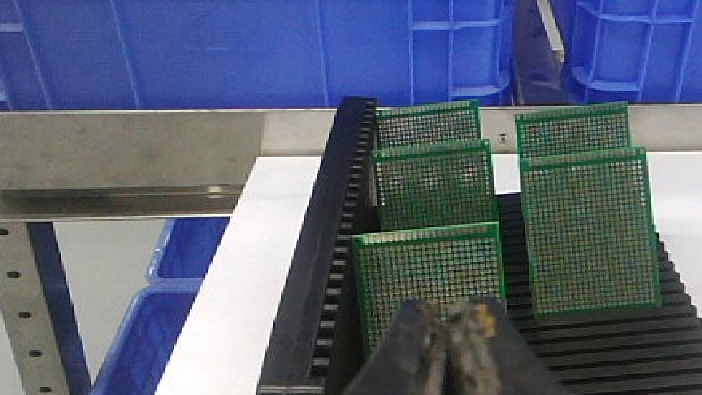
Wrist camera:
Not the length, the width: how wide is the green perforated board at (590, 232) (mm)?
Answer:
60mm
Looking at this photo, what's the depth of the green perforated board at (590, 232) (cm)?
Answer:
37.0cm
